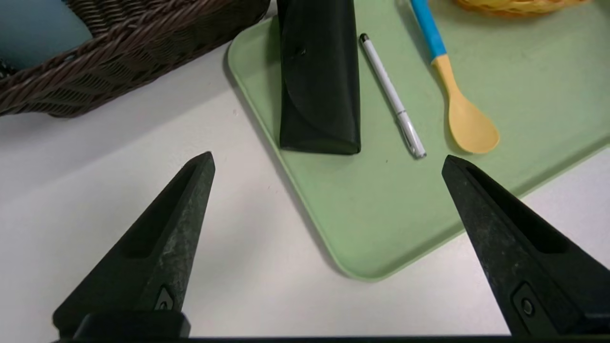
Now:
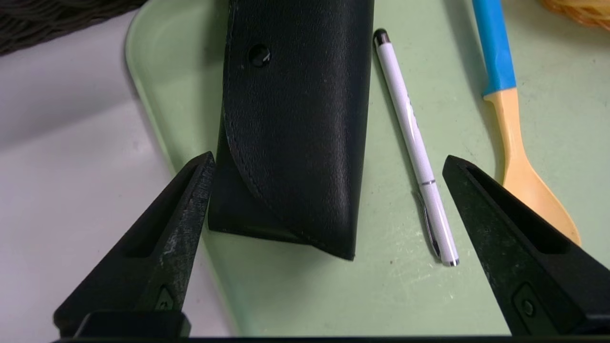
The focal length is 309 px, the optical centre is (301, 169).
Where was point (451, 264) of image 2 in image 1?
[420, 156]
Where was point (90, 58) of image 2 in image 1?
[206, 69]
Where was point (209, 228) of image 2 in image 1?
[281, 149]
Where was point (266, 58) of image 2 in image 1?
[303, 52]
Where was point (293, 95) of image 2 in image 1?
[319, 67]
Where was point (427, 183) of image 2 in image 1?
[400, 112]
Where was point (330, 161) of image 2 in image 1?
[341, 96]
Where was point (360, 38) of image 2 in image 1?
[350, 34]
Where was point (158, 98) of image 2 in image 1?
[245, 85]
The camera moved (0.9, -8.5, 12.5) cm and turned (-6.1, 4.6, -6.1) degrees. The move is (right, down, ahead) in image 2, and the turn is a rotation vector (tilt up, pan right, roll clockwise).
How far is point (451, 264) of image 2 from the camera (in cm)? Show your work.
Match in image 1: (420, 156)
Lens distortion: small
With the camera's turn undone = (420, 156) rotated by (6.1, -4.6, 6.1) degrees = (396, 135)
Disparity in y = 135 - 264 = -129 px
Pixels from centre = 135 - 169 = -34 px
Depth = (focal length * move down - pixels from centre * move ahead) / disparity = (309 * (-8.5) - (-34) * 12.5) / (-129) = (-2626.5 - (-425)) / (-129) = -2201.5 / (-129) = 17.1 cm
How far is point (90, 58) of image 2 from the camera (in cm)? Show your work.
Match in image 1: (206, 69)
Lens distortion: small
With the camera's turn undone = (206, 69) rotated by (6.1, -4.6, 6.1) degrees = (187, 16)
Disparity in x = 187 - 90 = 97 px
Pixels from centre = 187 - 301 = -114 px
Depth = (focal length * move right - pixels from centre * move ahead) / disparity = (309 * 0.9 - (-114) * 12.5) / 97 = (278.1 - (-1425)) / 97 = 1703.1 / 97 = 17.6 cm
